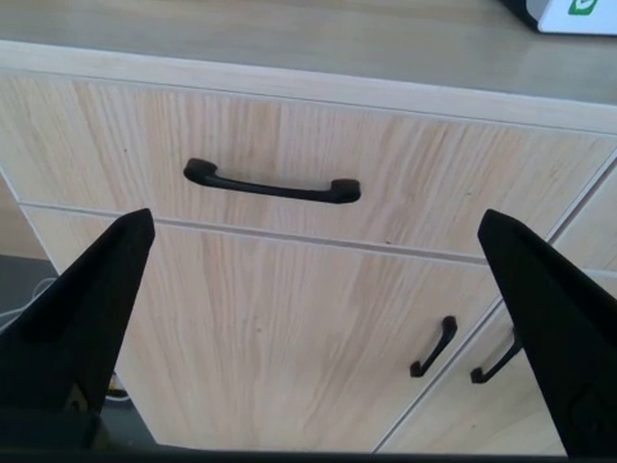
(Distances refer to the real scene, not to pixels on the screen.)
How far is pixel x=436, y=196 from pixel x=169, y=27? About 0.206 metres apart.
How far is pixel x=447, y=327 from pixel x=468, y=135? About 0.227 metres apart.
How far is pixel x=219, y=156 from pixel x=268, y=435? About 0.641 metres apart.
I'd like to know which is nearer the camera: pixel x=447, y=327 or pixel x=219, y=156. Pixel x=219, y=156 is nearer the lens.
How far away from the viewer does pixel x=369, y=111 sit? Pixel x=369, y=111 sits about 0.253 metres away.
i need the depth for pixel x=468, y=135 It's about 0.262 metres away.
Find how much deeper pixel x=268, y=435 is than pixel x=169, y=27 in this image. It's 0.505 metres deeper.
